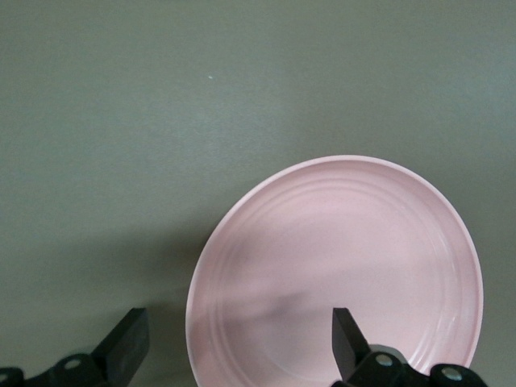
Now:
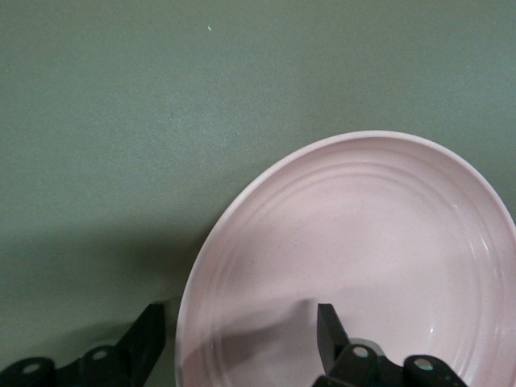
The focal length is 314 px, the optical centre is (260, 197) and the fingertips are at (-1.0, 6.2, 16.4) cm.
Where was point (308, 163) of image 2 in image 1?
[291, 179]
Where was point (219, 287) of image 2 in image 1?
[220, 278]
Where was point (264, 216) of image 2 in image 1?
[254, 223]
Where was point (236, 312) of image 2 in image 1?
[235, 298]
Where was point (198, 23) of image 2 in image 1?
[200, 72]
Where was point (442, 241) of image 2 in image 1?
[408, 241]
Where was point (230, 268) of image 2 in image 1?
[229, 263]
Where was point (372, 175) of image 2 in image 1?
[345, 188]
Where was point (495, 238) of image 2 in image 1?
[452, 239]
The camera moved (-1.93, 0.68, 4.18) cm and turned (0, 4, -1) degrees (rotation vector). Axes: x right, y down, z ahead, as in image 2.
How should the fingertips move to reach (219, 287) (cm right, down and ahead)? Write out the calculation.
In image 1: (220, 278)
Lens distortion: small
With the camera's turn undone = (220, 278) rotated by (0, -4, 1) degrees = (196, 278)
Shift in x = 196 − 219 = -23 px
Pixels from centre = 196 − 260 = -64 px
Depth = (focal length × move right − pixels from centre × move ahead) ÷ shift = (314 × (-1.93) − (-64) × 4.18) ÷ (-23) = (-606.02 − (-267.52)) ÷ (-23) = -338.5 ÷ (-23) = 14.7 cm
Right of the camera = (x − centre x) × depth ÷ focal length = (219 − 260) × 14.7 ÷ 314 = -1.9 cm
Down from the camera = (y − centre y) × depth ÷ focal length = (287 − 197) × 14.7 ÷ 314 = 4.2 cm
From the fingertips = (right, down, depth) − fingertips = (-1.9, 4.2, 14.7) − (-1.0, 6.2, 16.4) = (-0.9, -2.0, -1.7) cm
Between the fingers? no
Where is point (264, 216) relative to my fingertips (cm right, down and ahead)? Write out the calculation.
In image 1: (254, 223)
Lens distortion: small
With the camera's turn undone = (254, 223) rotated by (0, -4, 1) degrees = (232, 223)
Shift in x = 232 − 264 = -32 px
Pixels from centre = 232 − 260 = -28 px
Depth = (focal length × move right − pixels from centre × move ahead) ÷ shift = (314 × (-1.93) − (-28) × 4.18) ÷ (-32) = (-606.02 − (-117.04)) ÷ (-32) = -488.98 ÷ (-32) = 15.3 cm
Right of the camera = (x − centre x) × depth ÷ focal length = (264 − 260) × 15.3 ÷ 314 = 0.2 cm
Down from the camera = (y − centre y) × depth ÷ focal length = (216 − 197) × 15.3 ÷ 314 = 0.9 cm
From the fingertips = (right, down, depth) − fingertips = (0.2, 0.9, 15.3) − (-1.0, 6.2, 16.4) = (1.2, -5.3, -1.1) cm
Between the fingers? no
